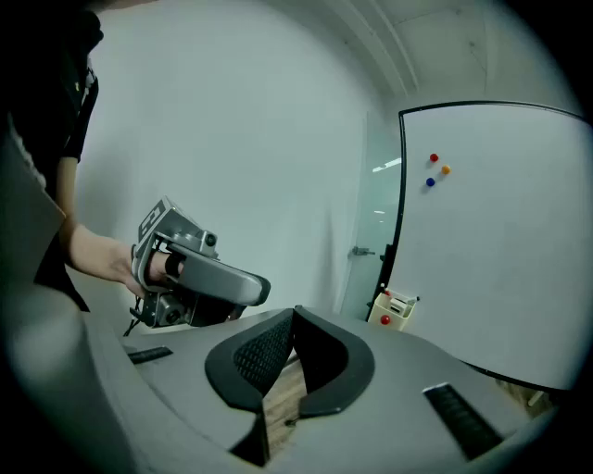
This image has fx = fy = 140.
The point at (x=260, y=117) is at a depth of 53.9 cm.
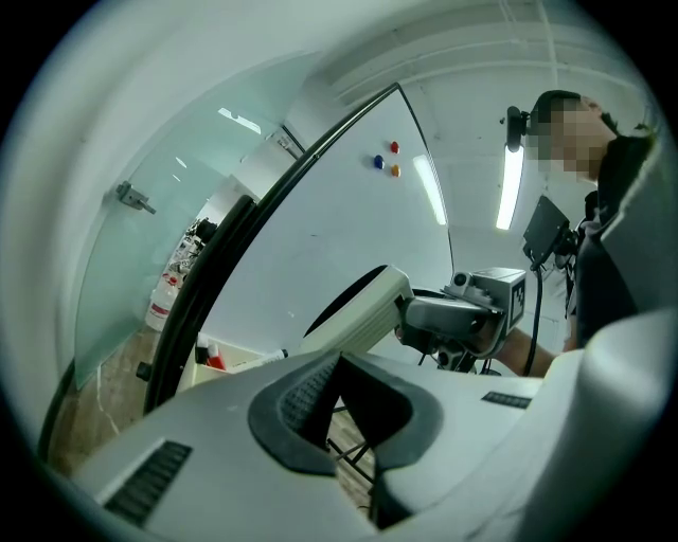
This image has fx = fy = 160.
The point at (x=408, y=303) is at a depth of 13.0 cm.
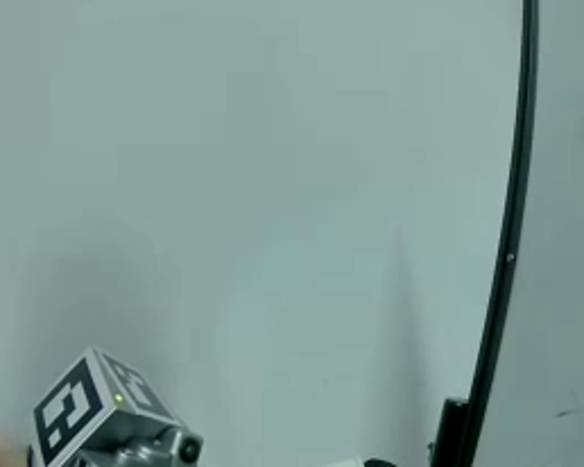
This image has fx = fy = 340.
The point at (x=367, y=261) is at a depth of 70.9 cm.
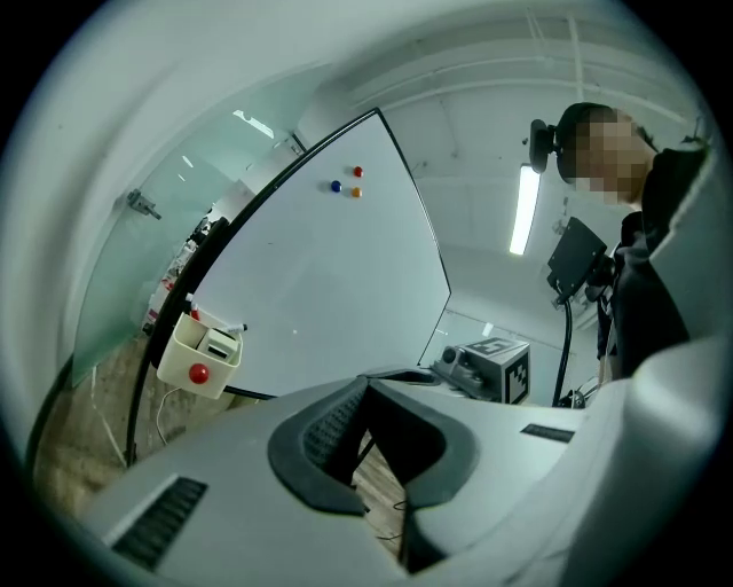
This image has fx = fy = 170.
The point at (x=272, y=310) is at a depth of 35.6 cm.
